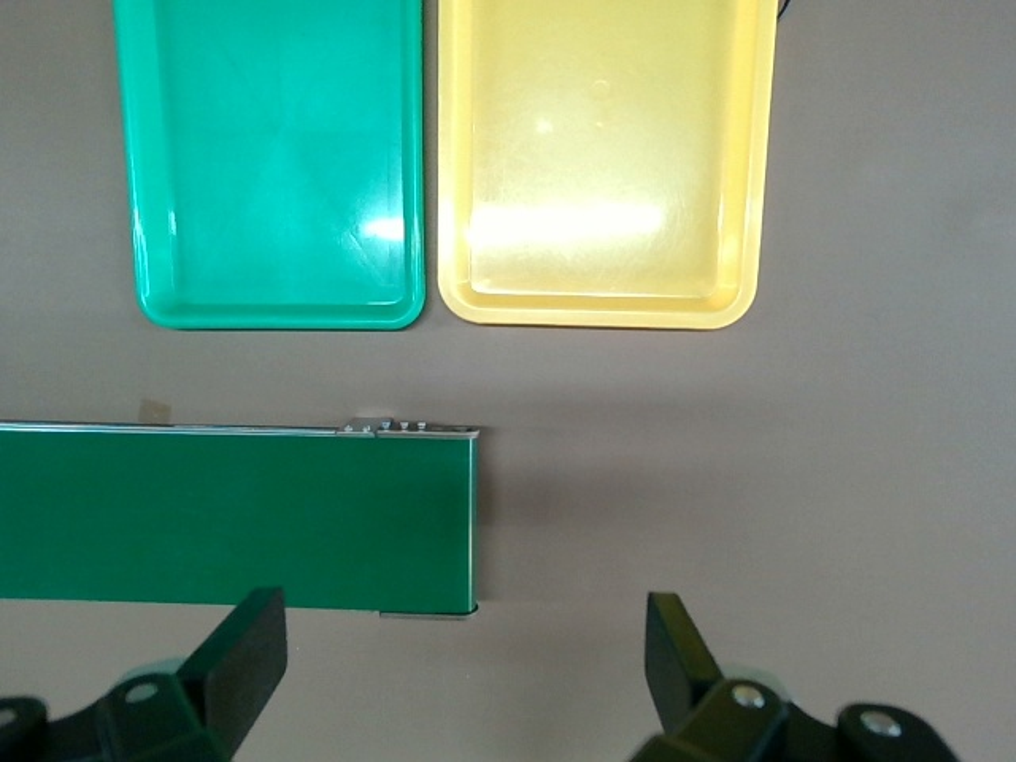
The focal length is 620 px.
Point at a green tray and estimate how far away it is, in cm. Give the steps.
Position in the image: (273, 111)
Endpoints: (127, 165), (420, 164)
Size in pixels = sqrt((420 - 127)^2 + (165 - 164)^2) = 293 px
Real size: about 25.1 cm
Distance from the camera = focal length * real size / size in pixels = 620 * 25.1 / 293 = 53.1 cm
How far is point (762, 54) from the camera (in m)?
0.48
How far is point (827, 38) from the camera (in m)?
0.50
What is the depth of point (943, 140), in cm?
50.7
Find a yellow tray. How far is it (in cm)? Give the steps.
Position in the image: (605, 127)
Endpoints: (440, 164), (764, 164)
Size in pixels = 764 - 440 = 324 px
Real size: about 26.4 cm
Distance from the camera = focal length * real size / size in pixels = 620 * 26.4 / 324 = 50.5 cm
